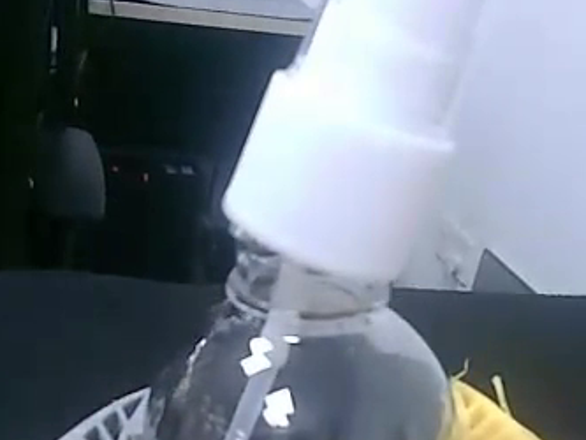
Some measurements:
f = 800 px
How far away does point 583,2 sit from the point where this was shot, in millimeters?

It's roughly 1133 mm from the lens.

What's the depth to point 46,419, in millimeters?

It's about 238 mm away.

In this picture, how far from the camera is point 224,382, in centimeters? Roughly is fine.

Looks like 10 cm.

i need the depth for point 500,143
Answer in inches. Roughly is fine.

Looks like 52 in.

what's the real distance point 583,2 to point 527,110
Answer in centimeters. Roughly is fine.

Just about 18 cm.

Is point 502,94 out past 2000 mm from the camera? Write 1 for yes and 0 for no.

0

